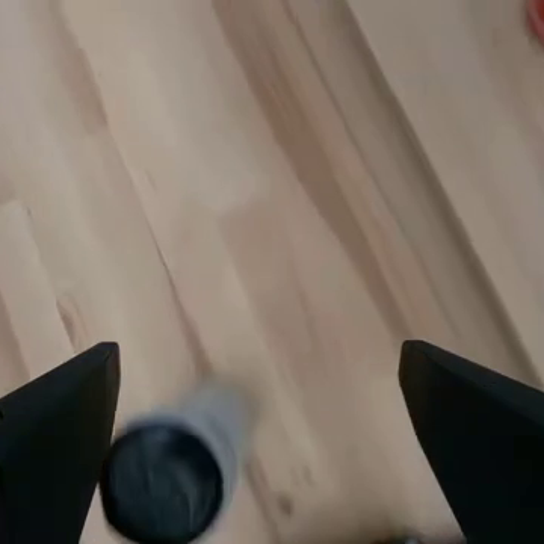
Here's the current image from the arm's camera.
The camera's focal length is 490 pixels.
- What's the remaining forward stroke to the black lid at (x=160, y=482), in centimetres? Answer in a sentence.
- Looking down the gripper's axis, the fingertips are behind the black lid at (x=160, y=482) by 5.8 cm.
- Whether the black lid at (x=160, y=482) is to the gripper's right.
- No
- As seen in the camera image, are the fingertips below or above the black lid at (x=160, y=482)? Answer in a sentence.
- In the camera image, the fingertips are above the black lid at (x=160, y=482).
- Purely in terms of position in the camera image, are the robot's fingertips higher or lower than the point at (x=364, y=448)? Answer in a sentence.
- In the camera image, the robot's fingertips appear higher than the point at (x=364, y=448).
